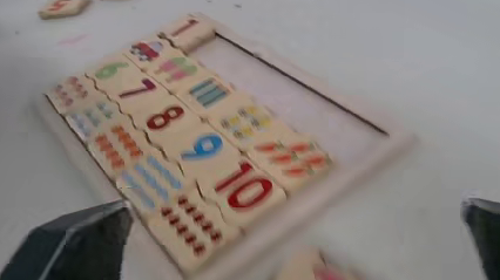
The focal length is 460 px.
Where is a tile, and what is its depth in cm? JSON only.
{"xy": [189, 229], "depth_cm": 19.4}
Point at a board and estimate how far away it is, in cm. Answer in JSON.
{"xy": [231, 130], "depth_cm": 23.1}
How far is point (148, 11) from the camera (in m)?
0.351
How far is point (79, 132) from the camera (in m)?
0.257
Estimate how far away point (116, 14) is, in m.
0.357
